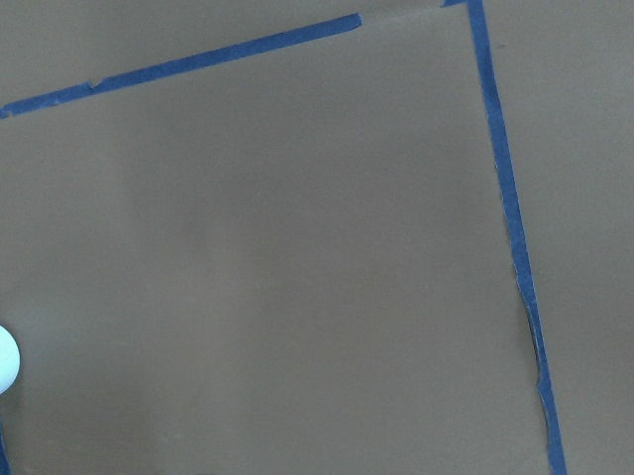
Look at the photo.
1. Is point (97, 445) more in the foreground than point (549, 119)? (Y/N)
N
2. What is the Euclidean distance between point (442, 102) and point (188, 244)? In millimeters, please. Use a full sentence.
From point (442, 102) to point (188, 244) it is 196 mm.
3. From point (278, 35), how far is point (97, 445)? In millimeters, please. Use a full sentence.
Point (97, 445) lies at a distance from point (278, 35) of about 322 mm.
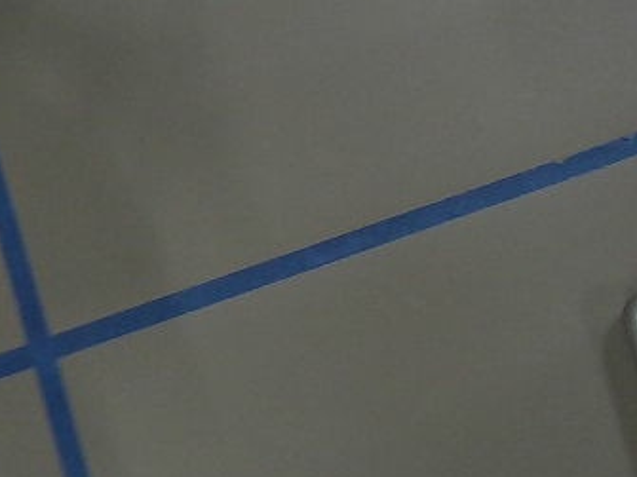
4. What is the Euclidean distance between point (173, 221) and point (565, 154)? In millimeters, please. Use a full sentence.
From point (173, 221) to point (565, 154) it is 173 mm.
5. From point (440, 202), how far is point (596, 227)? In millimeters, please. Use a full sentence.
Point (596, 227) lies at a distance from point (440, 202) of about 69 mm.
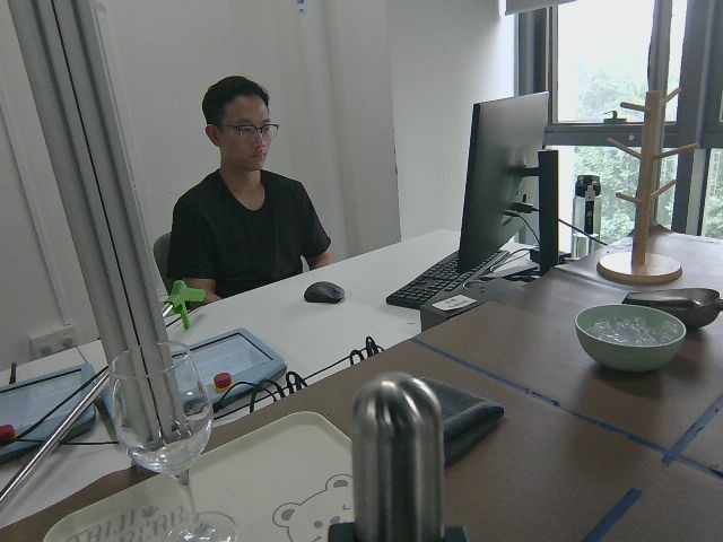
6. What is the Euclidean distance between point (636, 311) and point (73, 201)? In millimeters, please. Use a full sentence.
From point (636, 311) to point (73, 201) it is 730 mm.
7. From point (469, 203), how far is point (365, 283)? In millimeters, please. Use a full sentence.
Point (365, 283) lies at a distance from point (469, 203) of about 546 mm.
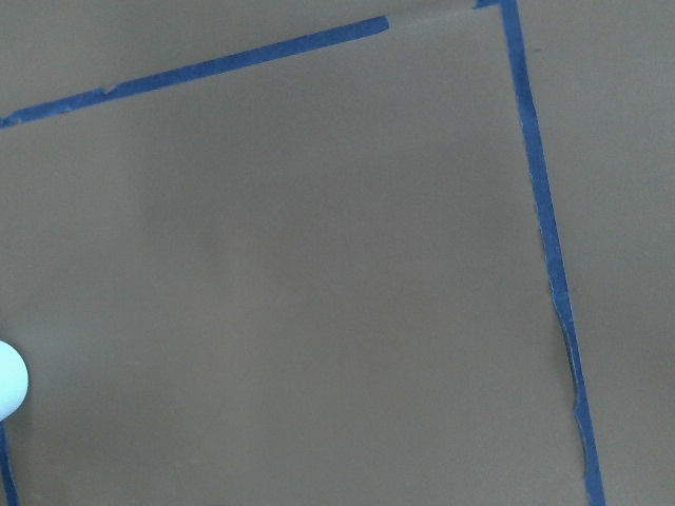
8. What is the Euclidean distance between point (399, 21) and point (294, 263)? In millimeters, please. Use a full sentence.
From point (399, 21) to point (294, 263) it is 165 mm.
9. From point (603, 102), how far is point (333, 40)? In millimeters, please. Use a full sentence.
Point (333, 40) lies at a distance from point (603, 102) of about 168 mm.
